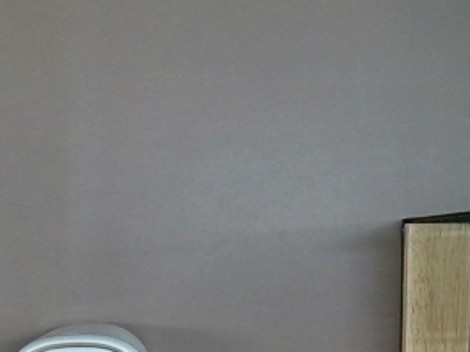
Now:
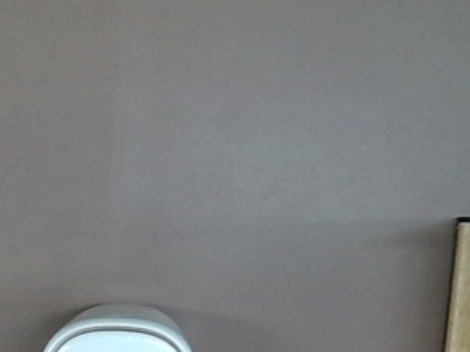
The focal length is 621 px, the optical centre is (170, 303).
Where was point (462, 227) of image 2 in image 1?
[407, 228]
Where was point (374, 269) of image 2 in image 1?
[327, 274]
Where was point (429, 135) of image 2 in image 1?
[368, 143]
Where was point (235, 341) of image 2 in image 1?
out of view
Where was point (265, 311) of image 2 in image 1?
[225, 321]
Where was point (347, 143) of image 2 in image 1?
[290, 156]
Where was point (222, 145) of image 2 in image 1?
[171, 166]
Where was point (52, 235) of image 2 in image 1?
[15, 262]
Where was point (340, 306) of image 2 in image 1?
[297, 311]
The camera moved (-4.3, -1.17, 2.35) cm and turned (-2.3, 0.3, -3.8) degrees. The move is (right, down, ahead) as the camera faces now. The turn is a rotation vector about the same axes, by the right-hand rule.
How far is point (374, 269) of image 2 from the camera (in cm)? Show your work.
Same point in image 1: (327, 274)
Lens distortion: small
With the camera's turn undone = (327, 274) rotated by (2.3, -0.3, 3.8) degrees = (326, 259)
Shift in x = 326 - 374 = -48 px
Pixels from centre = 326 - 170 = 156 px
Depth = (focal length × move right - pixels from centre × move ahead) / shift = (621 × (-4.3) - 156 × 2.35) / (-48) = (-2670.3 - 366.6) / (-48) = -3036.9 / (-48) = 63.3 cm
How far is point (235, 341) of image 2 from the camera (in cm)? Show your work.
Same point in image 1: out of view, so can't triangulate
Depth by eye ≈ 63.1 cm
